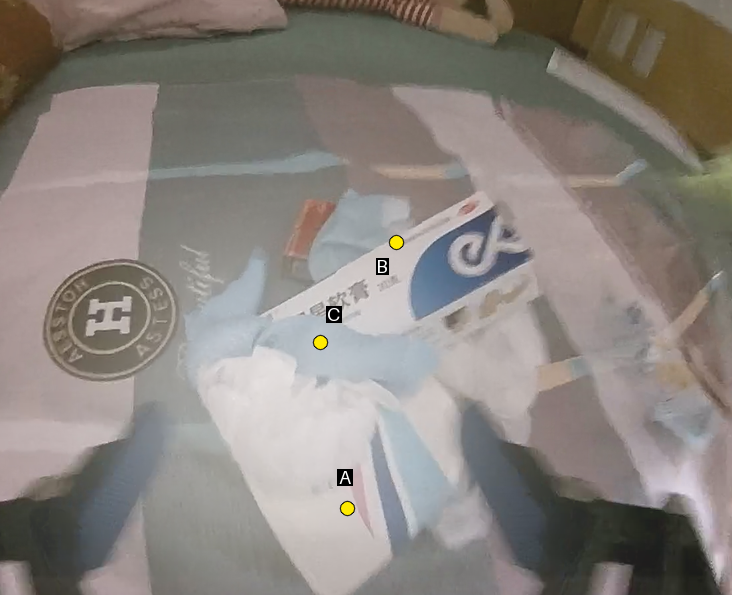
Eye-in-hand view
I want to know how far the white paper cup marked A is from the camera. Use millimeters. 133 mm
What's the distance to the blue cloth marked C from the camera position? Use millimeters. 142 mm
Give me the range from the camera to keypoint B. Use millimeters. 181 mm
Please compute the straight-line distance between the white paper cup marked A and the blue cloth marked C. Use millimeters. 62 mm
